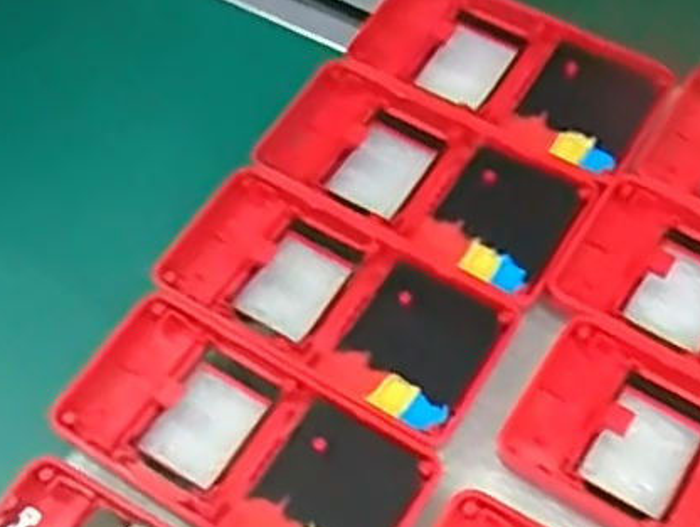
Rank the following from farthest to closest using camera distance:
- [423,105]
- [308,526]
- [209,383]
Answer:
[423,105] > [209,383] > [308,526]

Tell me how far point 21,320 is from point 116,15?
0.174 m

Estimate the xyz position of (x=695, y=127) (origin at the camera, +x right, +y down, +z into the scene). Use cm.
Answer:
(13.4, -5.3, 39.4)

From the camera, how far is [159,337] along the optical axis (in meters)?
0.354

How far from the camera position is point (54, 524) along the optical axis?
1.080ft

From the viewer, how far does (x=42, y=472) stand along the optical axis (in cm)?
32.7

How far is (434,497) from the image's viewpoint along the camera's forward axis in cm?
32.4

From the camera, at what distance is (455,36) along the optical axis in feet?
1.423

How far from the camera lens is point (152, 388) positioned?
1.148ft

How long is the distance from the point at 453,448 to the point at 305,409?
5.2cm

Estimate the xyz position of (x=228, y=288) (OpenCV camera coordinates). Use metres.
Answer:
(-0.045, 0.010, 0.376)

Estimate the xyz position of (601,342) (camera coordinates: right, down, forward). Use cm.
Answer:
(8.7, 2.7, 34.8)

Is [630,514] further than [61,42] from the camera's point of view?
No

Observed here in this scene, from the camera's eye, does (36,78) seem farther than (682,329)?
Yes

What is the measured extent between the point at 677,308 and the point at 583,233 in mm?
44

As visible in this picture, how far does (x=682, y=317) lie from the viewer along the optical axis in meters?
0.367

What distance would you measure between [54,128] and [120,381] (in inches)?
8.54

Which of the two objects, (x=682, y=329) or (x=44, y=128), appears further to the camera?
(x=44, y=128)

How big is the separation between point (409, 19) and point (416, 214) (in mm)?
94

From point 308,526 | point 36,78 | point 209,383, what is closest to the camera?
point 308,526

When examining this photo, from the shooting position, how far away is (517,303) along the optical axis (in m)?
0.361

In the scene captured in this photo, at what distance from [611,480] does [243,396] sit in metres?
0.130

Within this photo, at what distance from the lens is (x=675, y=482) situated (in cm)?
33.1
